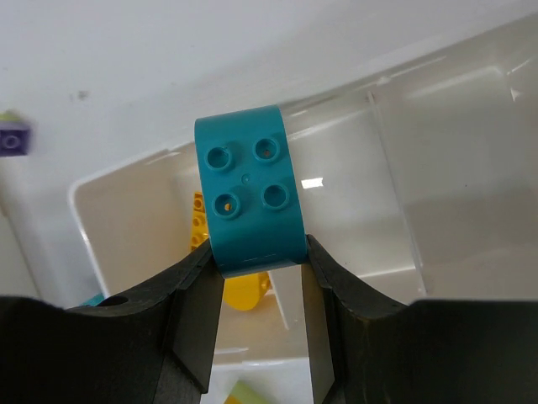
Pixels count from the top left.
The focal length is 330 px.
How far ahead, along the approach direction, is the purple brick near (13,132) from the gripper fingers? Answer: About 186 millimetres.
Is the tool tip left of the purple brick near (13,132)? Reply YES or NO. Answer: NO.
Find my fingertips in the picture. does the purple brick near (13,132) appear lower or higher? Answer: Higher.
